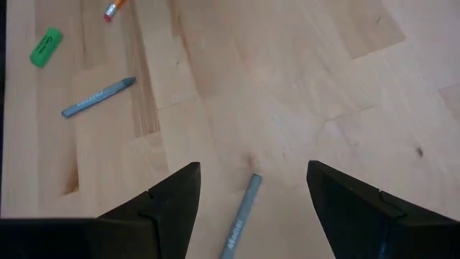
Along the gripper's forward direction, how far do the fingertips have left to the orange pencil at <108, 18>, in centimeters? Roughly 20.5 cm.
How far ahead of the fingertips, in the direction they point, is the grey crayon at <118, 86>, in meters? 0.146 m along the approach axis.
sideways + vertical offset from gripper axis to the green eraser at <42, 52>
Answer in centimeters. You'd move 23.5 cm left and 4.6 cm up.
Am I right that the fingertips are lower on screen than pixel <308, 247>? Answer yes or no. No.
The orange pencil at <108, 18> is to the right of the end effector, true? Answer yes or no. No.
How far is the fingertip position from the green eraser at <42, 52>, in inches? About 12.1 in from the green eraser at <42, 52>.
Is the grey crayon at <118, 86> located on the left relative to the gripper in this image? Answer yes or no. Yes.
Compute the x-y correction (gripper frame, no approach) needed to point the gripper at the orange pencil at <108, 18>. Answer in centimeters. It's 15.6 cm left and 8.4 cm up.
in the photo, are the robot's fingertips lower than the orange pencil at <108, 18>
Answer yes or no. Yes.
